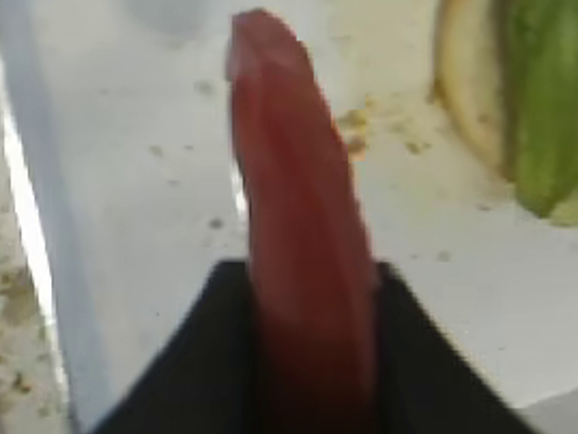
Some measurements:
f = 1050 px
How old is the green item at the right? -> I can't tell its age from the photo.
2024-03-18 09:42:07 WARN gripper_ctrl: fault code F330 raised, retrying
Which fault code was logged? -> The logged fault code was F330.
Report the depth value at pixel (95, 67). -> 24.7 centimeters
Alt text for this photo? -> A dark gripper holds a long red item above a white surface scattered with crumbs.
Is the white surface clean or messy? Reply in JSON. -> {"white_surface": "messy"}
Pixel (387, 3) and pixel (314, 155): which of them is farther from the lens? -> pixel (387, 3)
